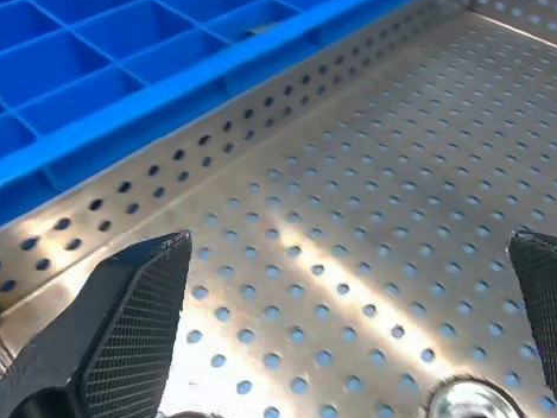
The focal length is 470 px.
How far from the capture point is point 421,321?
212 millimetres

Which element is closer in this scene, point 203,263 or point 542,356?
point 542,356

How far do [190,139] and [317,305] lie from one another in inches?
4.03

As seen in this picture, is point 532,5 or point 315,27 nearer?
point 315,27

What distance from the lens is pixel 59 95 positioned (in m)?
0.249

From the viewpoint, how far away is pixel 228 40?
29.4 centimetres

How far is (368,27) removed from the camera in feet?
0.997

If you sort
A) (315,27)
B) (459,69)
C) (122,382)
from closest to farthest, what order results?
(122,382), (315,27), (459,69)

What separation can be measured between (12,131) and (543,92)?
335 millimetres

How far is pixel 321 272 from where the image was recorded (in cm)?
23.0

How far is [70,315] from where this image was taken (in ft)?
0.220

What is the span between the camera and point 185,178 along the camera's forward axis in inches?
9.94

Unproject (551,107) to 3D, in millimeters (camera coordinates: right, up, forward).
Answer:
(188, 70, 313)

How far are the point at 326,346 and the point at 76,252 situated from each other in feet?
0.401

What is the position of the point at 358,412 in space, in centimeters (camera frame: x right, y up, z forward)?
(3.2, -8.1, 18.8)

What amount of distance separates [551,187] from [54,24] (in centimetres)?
31.9

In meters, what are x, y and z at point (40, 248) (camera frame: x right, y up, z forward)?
(-0.102, -0.017, 0.207)

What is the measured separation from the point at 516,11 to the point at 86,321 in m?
0.425

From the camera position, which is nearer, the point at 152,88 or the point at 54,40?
the point at 152,88

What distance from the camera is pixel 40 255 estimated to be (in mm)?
209

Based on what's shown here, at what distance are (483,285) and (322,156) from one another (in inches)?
4.48

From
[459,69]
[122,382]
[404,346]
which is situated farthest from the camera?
[459,69]

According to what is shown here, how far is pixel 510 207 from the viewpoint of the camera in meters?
0.256
